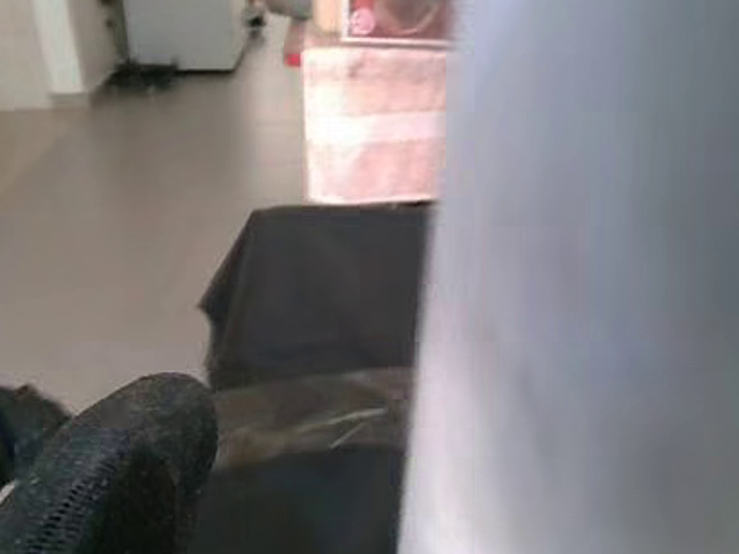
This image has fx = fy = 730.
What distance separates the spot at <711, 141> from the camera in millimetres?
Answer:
~65 mm
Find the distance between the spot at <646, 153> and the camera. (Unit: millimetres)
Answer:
~68 mm
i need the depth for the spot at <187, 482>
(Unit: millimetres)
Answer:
~80 mm
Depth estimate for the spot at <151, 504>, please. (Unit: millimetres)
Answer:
~73 mm
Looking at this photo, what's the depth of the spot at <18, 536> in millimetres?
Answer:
~60 mm
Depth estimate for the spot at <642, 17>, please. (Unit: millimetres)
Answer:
~67 mm
